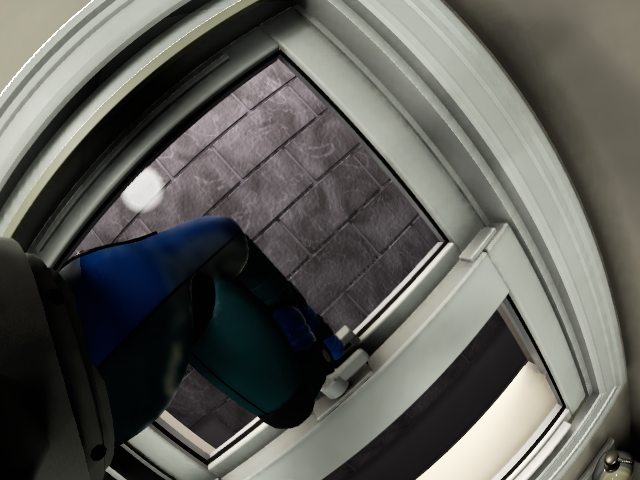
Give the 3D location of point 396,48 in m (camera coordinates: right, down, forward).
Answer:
(0.061, -0.152, 0.204)

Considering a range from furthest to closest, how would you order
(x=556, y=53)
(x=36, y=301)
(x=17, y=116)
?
1. (x=556, y=53)
2. (x=17, y=116)
3. (x=36, y=301)

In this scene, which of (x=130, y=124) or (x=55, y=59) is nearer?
(x=55, y=59)

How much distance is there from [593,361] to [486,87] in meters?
0.352

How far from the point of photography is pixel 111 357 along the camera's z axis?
0.046 meters

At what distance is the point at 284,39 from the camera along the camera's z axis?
0.750 ft

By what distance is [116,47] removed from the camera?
0.495 feet

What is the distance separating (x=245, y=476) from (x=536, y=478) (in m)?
0.385

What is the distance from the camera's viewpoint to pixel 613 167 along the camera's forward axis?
18.4 cm

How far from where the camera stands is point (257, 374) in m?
0.082

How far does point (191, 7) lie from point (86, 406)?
0.825ft

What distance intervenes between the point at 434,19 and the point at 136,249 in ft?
0.846

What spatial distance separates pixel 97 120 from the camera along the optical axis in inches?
6.43

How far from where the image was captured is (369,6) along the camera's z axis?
18.6 cm

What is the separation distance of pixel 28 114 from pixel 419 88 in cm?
30.2

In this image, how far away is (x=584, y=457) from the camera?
29.2 centimetres

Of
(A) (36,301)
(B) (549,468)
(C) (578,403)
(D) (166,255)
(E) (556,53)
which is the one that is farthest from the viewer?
(C) (578,403)

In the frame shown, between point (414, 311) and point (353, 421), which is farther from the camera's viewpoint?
point (414, 311)

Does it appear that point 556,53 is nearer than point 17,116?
No

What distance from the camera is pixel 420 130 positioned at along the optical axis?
0.813ft

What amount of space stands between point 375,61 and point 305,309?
0.670 ft

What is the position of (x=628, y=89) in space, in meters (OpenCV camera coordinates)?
(0.235, -0.115, 0.126)

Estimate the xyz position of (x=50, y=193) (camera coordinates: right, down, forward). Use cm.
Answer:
(-21.9, -3.8, 17.8)
